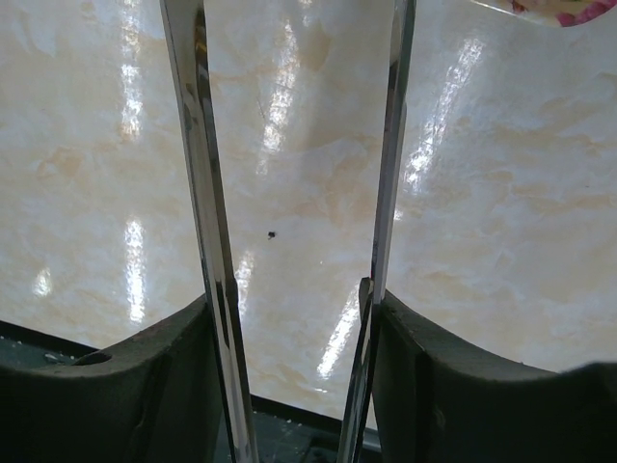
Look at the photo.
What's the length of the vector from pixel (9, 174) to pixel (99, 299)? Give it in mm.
About 106mm.
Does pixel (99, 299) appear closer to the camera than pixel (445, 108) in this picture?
No.
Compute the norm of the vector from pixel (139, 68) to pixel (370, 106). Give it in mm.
About 116mm.
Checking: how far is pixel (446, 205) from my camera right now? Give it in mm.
About 205mm.
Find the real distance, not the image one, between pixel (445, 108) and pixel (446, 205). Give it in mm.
About 53mm.
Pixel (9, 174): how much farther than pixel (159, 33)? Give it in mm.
About 58mm.
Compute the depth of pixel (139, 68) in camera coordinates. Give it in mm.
About 187mm.
